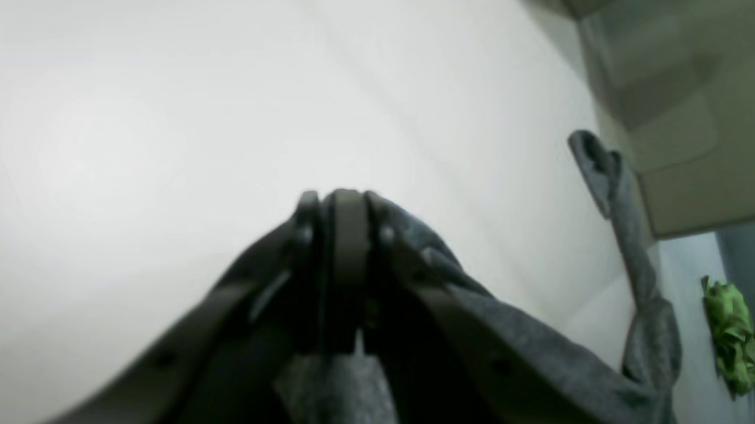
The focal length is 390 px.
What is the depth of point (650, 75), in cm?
58.4
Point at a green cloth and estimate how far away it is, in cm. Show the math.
Pixel: (723, 301)
Edges: (722, 284), (744, 393)
Size in the image = √((744 − 722)² + (393 − 284)²) = 111 px
Physical size ≈ 19.3 cm
Depth = focal length × physical size ÷ size in the image = 390 × 19.3 ÷ 111 = 67.8 cm
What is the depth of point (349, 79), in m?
0.204
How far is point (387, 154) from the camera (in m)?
0.209
